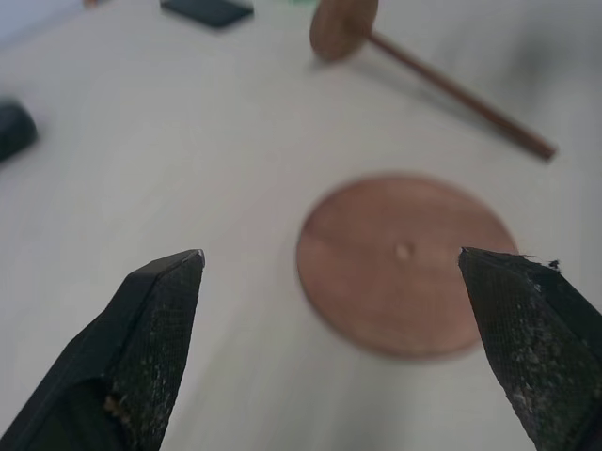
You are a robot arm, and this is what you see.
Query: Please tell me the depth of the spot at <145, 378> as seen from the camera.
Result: 6.5 centimetres from the camera.
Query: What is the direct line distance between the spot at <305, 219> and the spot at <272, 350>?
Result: roughly 10.4 centimetres
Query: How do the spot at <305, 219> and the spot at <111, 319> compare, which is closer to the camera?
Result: Should be the spot at <111, 319>.
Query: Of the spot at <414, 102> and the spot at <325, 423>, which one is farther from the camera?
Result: That would be the spot at <414, 102>.
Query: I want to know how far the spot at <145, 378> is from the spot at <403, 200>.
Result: Looks like 24.0 centimetres.
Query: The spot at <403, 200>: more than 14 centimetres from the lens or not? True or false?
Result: true
